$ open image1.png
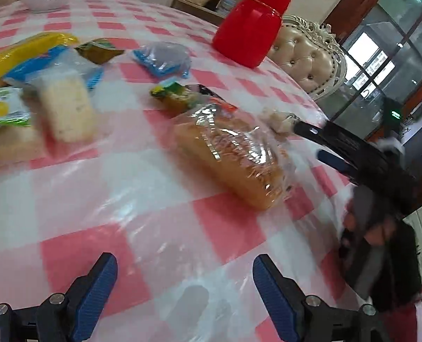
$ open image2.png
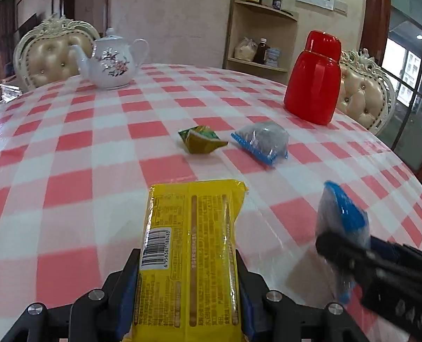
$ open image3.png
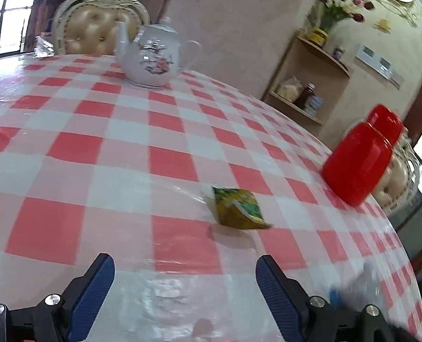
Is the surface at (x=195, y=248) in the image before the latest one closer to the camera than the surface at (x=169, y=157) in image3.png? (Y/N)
Y
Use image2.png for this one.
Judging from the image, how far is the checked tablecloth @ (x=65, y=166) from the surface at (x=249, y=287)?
about 0.241 metres
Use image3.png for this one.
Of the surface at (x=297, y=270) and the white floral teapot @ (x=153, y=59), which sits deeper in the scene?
the white floral teapot @ (x=153, y=59)
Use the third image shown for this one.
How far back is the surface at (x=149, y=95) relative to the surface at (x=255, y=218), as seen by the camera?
about 0.208 metres
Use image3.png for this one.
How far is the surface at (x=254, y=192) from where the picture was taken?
about 0.268 metres
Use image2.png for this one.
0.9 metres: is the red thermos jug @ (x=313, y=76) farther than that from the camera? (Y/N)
N
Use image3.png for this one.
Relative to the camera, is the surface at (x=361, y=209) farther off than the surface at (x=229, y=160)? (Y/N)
Y
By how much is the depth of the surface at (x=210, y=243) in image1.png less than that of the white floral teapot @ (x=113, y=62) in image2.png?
0.279 metres
